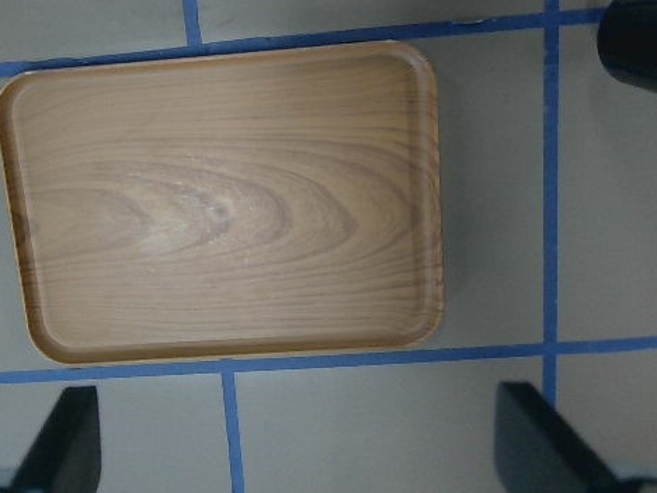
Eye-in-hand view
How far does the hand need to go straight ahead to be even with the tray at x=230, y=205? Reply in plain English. Roughly 0.312 m.
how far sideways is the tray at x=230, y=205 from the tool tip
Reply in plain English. 0.021 m left, approximately.
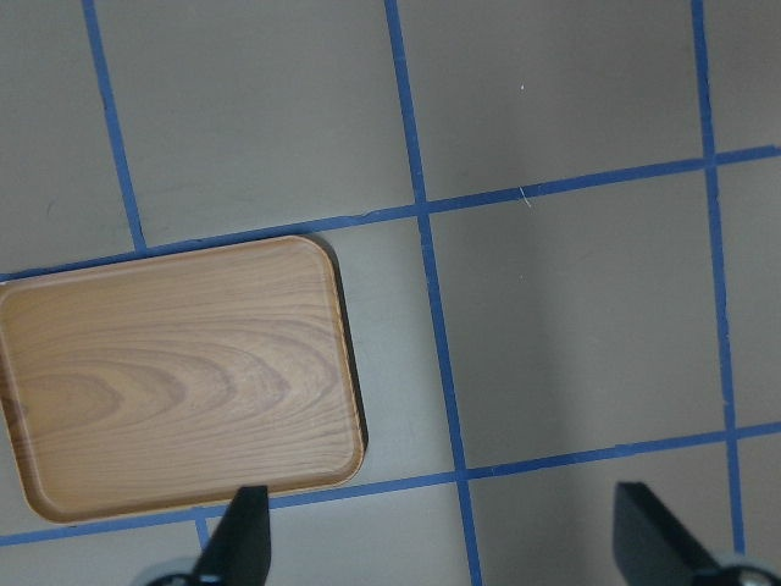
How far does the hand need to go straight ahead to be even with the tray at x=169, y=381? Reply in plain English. Roughly 0.331 m.
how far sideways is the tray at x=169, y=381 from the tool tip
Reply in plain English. 0.210 m left, approximately.
